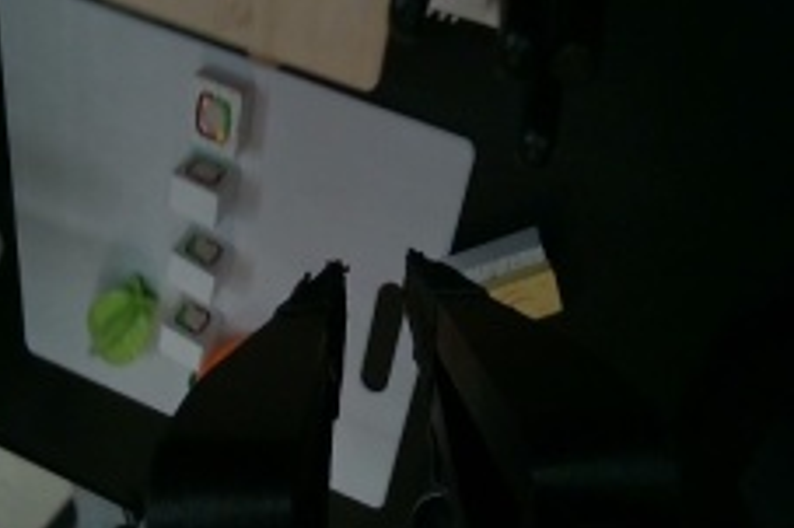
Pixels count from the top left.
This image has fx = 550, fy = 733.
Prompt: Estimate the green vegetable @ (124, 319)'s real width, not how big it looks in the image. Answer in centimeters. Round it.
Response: 5 centimeters

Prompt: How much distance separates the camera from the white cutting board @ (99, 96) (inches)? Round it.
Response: 16 inches

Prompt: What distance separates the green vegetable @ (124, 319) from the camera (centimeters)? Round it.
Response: 44 centimeters

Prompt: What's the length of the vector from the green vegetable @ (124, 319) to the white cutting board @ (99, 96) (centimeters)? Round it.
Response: 13 centimeters

